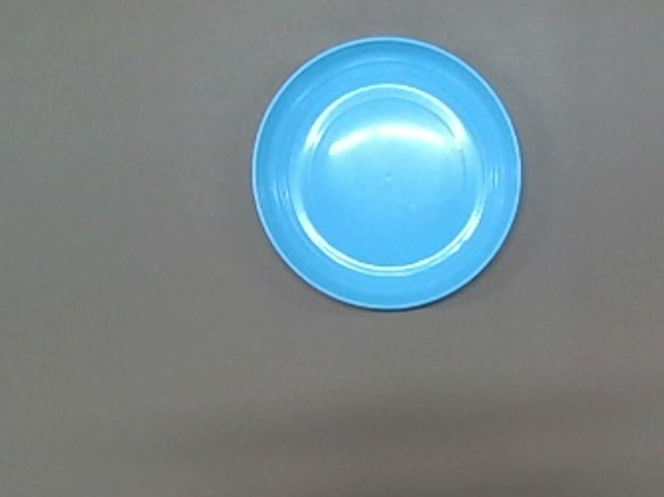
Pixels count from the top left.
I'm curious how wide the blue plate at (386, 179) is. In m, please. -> approximately 0.20 m
